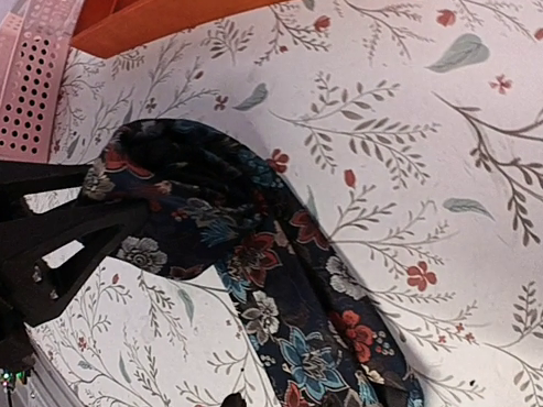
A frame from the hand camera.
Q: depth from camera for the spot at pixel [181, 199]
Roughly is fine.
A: 17 centimeters
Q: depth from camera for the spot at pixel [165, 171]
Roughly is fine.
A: 18 centimeters
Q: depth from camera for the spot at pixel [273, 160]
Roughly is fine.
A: 22 centimeters
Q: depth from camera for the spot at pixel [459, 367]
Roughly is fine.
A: 15 centimeters
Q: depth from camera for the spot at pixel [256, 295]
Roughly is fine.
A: 20 centimeters
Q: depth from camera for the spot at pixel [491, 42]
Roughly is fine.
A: 16 centimeters
